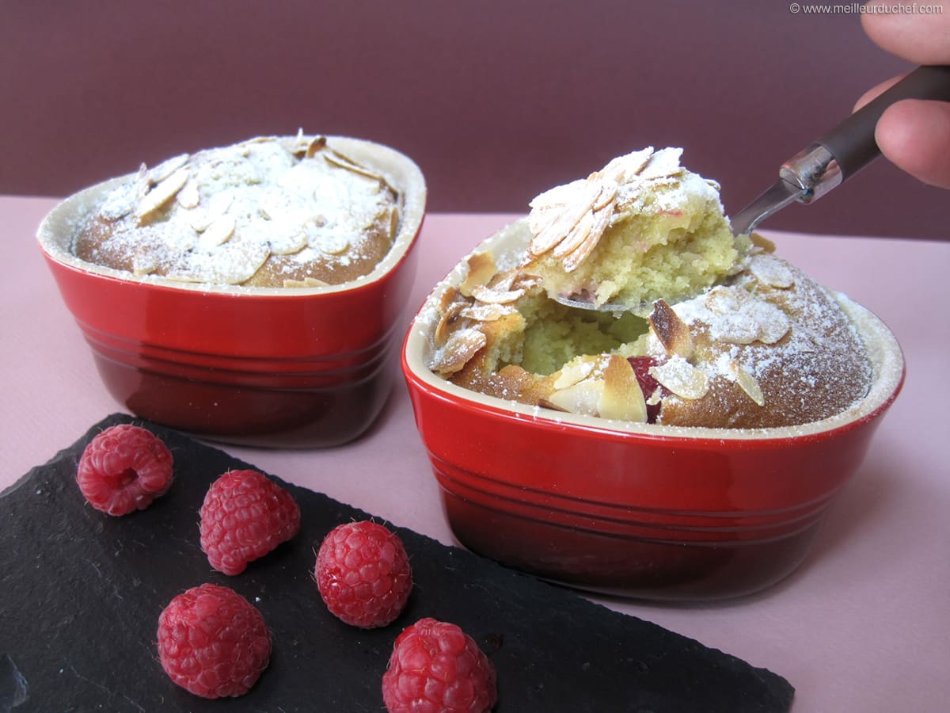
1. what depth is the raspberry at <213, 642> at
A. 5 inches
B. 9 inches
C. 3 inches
B
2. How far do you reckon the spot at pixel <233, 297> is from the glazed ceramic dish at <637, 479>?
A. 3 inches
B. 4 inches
B
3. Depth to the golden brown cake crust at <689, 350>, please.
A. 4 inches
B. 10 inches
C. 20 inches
B
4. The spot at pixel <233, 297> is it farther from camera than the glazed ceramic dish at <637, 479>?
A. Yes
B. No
A
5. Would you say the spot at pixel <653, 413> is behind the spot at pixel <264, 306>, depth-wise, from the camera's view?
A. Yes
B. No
B
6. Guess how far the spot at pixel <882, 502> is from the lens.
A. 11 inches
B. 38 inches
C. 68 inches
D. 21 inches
A
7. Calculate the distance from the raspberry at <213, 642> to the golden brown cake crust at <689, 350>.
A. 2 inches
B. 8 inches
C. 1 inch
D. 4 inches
D
